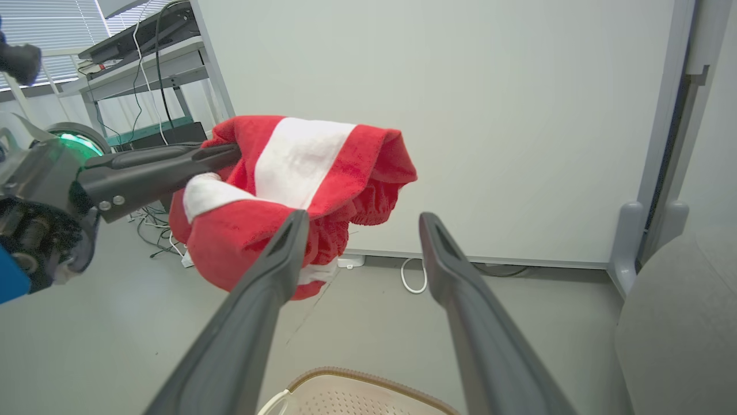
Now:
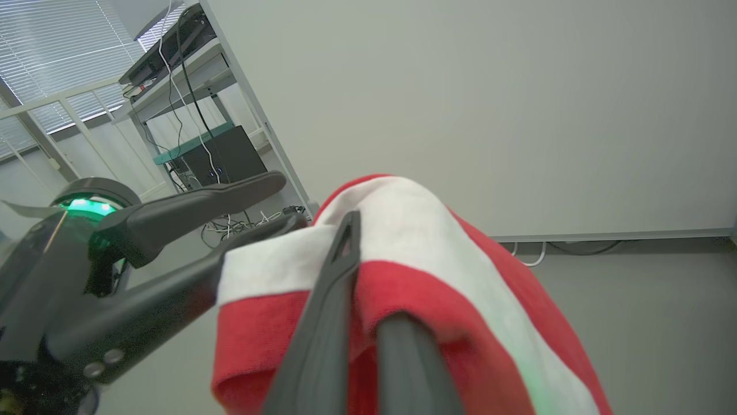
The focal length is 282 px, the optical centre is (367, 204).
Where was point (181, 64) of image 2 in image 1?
[154, 52]
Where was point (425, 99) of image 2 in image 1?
[384, 127]
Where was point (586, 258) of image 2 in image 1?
[501, 279]
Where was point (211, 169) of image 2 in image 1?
hidden
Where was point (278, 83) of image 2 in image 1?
[253, 90]
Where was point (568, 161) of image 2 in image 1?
[491, 196]
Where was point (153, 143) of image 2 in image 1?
[102, 124]
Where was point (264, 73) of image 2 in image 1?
[241, 78]
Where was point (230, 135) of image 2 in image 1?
[187, 129]
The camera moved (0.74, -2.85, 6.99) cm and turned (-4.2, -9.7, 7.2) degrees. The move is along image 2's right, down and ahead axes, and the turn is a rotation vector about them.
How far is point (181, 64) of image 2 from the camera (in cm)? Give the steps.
Same point in image 1: (154, 52)
Lens distortion: too large to triangulate
Estimated depth ~ 95.8 cm
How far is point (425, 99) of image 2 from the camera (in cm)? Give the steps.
Same point in image 1: (384, 127)
Lens distortion: small
Without the rotation = (384, 127) rotated by (4.2, 9.7, -7.2) degrees = (422, 98)
Parallax in x = 422 - 425 = -3 px, too small to triangulate
Estimated depth ~ 57.8 cm
